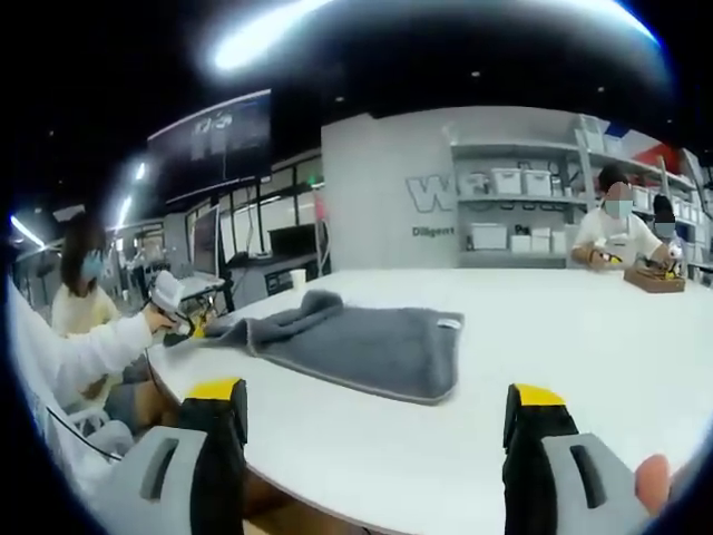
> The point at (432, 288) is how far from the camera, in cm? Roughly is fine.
I'd say 87 cm.
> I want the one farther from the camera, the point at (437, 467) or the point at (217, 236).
Farther: the point at (217, 236)
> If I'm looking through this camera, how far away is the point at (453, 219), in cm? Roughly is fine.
The depth is 267 cm.
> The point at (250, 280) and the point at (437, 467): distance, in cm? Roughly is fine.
It's about 253 cm.
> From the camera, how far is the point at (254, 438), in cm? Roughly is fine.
Maybe 22 cm.
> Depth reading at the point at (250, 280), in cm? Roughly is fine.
That's 230 cm.
